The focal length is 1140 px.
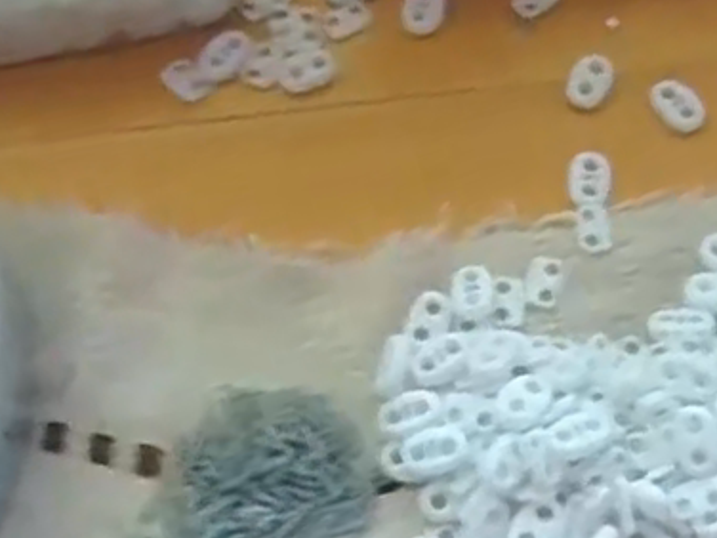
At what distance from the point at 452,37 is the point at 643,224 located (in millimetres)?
105

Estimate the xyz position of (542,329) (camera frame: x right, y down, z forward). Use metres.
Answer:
(0.065, 0.021, 0.398)

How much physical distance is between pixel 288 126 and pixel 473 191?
0.250ft

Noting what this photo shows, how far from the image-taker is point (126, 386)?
40.3cm

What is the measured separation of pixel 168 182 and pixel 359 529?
148mm

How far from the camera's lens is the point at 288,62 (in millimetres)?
439

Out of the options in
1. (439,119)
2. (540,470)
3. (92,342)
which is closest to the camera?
(540,470)

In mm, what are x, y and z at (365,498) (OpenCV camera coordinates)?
(2, 76, 379)

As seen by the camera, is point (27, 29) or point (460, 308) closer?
point (460, 308)

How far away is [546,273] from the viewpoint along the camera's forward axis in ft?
1.32

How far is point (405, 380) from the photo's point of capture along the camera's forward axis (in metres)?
0.38

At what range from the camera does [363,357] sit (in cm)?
39.6

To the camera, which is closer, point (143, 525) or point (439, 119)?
point (143, 525)

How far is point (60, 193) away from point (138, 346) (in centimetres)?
6.4

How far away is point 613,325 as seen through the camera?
396 mm

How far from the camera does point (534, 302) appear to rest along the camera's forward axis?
1.314 ft

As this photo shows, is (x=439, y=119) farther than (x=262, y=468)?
Yes

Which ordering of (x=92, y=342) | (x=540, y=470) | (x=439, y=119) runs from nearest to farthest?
(x=540, y=470), (x=92, y=342), (x=439, y=119)

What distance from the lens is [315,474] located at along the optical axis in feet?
1.24

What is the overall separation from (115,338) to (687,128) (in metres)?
0.22

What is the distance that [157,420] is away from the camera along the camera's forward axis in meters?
0.40

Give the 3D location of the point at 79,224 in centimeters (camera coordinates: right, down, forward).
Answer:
(-10.1, -1.6, 42.1)

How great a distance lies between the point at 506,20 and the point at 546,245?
9.9 centimetres
